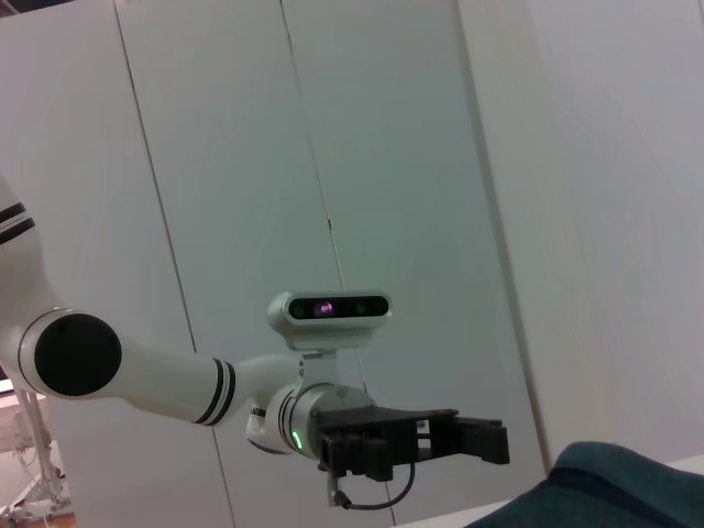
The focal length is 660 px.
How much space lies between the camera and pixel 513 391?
156.9 centimetres

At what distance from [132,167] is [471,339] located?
3.032 ft

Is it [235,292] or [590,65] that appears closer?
[590,65]

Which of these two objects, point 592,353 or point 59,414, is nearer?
point 592,353

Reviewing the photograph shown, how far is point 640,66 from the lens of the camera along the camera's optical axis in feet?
2.72

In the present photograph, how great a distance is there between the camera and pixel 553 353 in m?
1.35

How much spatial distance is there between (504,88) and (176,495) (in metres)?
1.18

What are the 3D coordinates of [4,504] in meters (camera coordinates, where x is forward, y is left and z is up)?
(3.346, 1.768, -1.189)

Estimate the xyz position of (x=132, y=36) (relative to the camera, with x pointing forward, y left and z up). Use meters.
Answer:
(1.638, 0.552, 0.560)

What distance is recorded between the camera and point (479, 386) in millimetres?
1578

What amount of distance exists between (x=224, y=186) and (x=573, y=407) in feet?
3.11

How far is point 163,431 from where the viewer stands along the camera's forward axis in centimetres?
158.9

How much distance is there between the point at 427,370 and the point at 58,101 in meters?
1.11

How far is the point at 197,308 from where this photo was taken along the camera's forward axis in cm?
162.8

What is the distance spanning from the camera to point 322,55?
5.364ft

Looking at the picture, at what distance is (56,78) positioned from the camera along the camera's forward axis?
1.64 meters

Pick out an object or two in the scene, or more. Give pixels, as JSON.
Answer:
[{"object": "bag", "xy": [623, 484]}]
